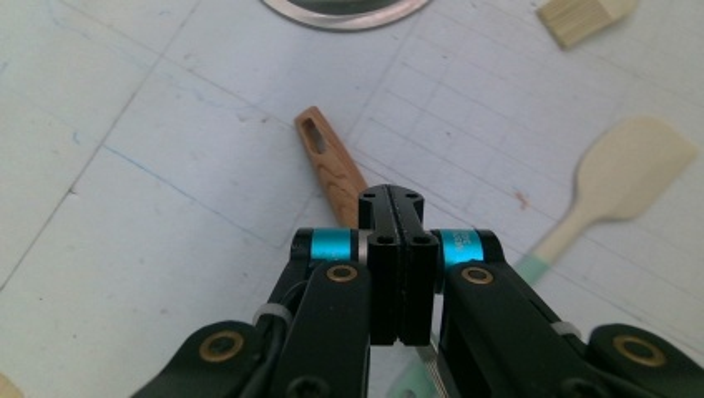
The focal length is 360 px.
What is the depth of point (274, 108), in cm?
21.3
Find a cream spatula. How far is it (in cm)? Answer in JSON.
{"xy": [641, 153], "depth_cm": 19.9}
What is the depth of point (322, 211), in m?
0.203
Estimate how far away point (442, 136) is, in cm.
20.6
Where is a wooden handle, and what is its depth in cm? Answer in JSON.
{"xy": [341, 178], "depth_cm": 19.0}
